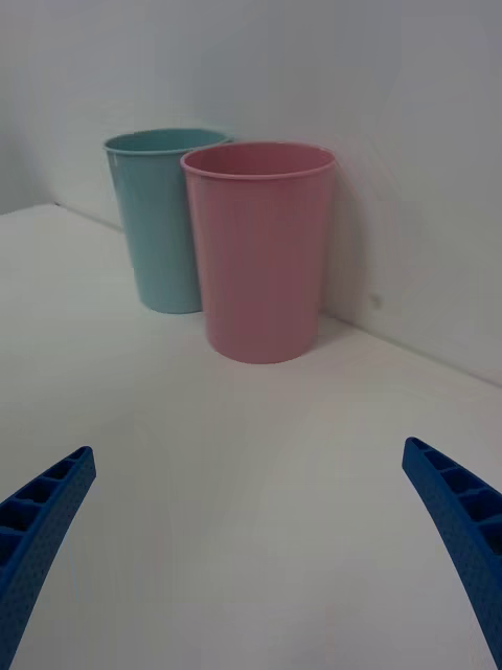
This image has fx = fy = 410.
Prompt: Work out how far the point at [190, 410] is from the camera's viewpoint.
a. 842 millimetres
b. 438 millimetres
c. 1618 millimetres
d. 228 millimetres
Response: b. 438 millimetres

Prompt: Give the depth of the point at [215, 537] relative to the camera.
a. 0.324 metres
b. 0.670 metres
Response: a. 0.324 metres

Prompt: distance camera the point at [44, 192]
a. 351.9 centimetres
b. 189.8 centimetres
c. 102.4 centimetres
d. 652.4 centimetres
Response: c. 102.4 centimetres

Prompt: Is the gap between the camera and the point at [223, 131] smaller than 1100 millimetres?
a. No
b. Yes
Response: b. Yes

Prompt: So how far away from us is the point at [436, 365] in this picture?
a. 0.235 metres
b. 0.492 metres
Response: b. 0.492 metres

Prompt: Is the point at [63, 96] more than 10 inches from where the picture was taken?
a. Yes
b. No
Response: a. Yes

